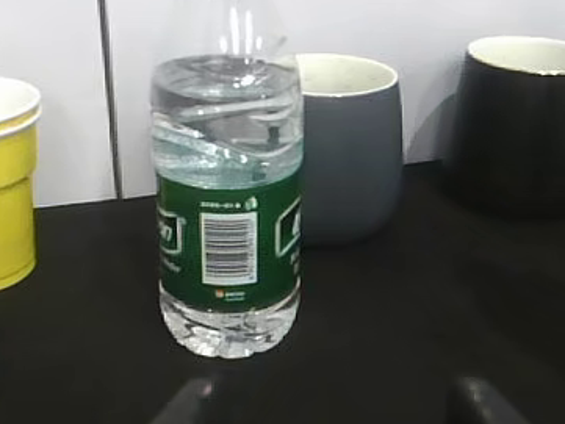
how far is it the point at (412, 176) to the cup at (354, 161)
[a] 11.7 cm
[b] 6.3 cm
Answer: a
Between the point at (385, 7) and the cup at (354, 161), what's closest to the camera?
[a] the point at (385, 7)
[b] the cup at (354, 161)
Answer: b
What's the straight distance from the point at (536, 329) over to the point at (442, 274)?
[a] 5.6 cm
[b] 16.0 cm
[c] 9.4 cm
[d] 3.3 cm
Answer: a
Say how much deeper the point at (412, 176) sits than the point at (442, 274).
[a] 113.5 cm
[b] 52.5 cm
[c] 24.3 cm
[d] 11.3 cm
Answer: d
